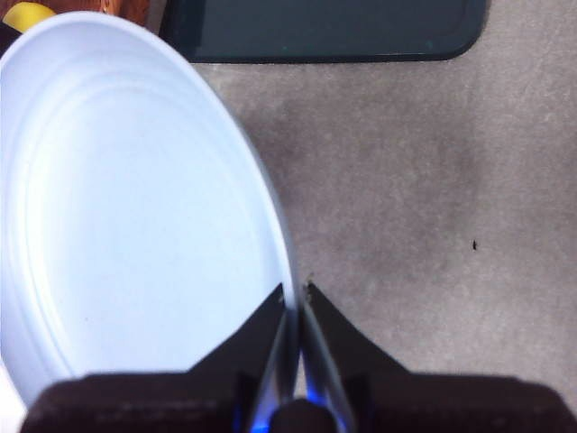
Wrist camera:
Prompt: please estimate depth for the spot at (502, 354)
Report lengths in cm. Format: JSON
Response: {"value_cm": 23.7}

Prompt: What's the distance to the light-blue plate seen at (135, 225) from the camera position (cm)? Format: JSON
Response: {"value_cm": 18.6}

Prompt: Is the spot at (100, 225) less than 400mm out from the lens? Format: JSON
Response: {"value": true}

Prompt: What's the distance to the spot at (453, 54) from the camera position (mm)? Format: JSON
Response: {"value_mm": 274}

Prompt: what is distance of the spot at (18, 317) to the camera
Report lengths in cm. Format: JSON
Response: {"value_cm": 21.6}

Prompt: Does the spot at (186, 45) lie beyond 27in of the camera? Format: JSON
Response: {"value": false}

